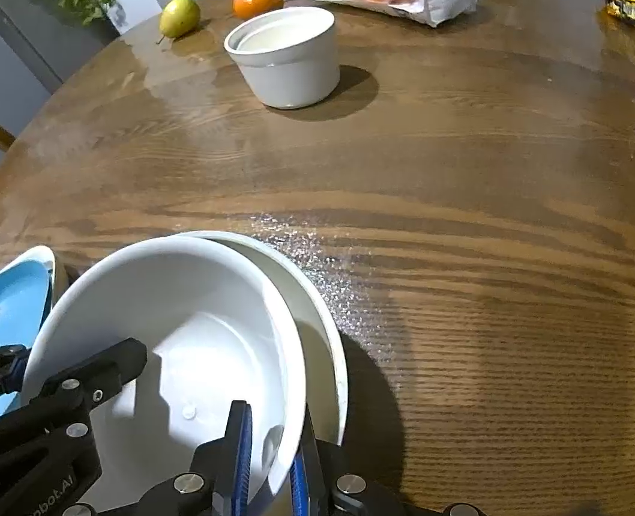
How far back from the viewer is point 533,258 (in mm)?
183

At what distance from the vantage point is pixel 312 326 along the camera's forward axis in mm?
136

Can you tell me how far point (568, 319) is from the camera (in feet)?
0.531

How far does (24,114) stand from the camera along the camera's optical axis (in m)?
0.994

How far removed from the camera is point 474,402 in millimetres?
152

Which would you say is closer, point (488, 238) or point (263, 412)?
point (263, 412)

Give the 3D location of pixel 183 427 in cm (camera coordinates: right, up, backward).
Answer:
(-5.8, -7.3, -14.1)

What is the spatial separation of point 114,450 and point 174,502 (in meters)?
0.097

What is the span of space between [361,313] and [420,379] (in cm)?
4.5

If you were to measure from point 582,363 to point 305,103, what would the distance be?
254mm

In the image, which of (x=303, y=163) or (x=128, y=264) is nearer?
(x=128, y=264)

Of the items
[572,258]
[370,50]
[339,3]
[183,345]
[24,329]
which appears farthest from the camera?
[339,3]

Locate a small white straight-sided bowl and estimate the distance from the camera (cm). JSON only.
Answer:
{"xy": [288, 60], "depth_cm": 23.3}

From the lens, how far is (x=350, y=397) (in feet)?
0.540

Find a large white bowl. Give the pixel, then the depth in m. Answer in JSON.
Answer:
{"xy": [183, 339], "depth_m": 0.155}

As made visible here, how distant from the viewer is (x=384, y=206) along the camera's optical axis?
8.53 inches

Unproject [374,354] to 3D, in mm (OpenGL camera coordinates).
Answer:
(28, -46, -173)

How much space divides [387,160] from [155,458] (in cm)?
21.7

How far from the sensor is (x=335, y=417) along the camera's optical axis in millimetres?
118

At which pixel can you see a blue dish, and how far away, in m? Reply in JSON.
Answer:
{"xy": [3, 303], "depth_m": 0.226}
